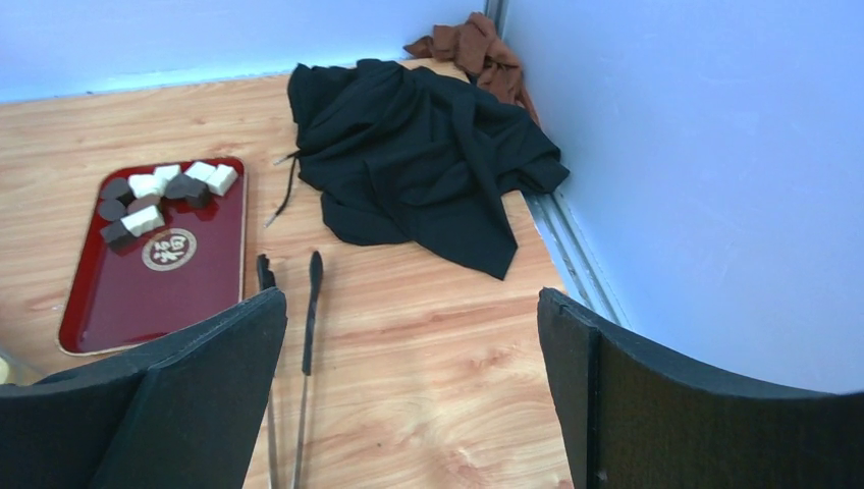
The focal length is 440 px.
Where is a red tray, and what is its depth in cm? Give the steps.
Location: (145, 292)
Edge pixels: (81, 256), (243, 256)
Apparent span = 243 - 81 = 162 px
True span: about 16.9 cm
Distance = focal length * true span / apparent span = 440 * 16.9 / 162 = 45.9 cm
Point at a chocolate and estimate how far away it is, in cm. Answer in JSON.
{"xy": [112, 209], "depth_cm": 48.9}
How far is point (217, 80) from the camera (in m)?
0.655
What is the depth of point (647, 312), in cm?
46.3
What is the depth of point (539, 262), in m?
0.497
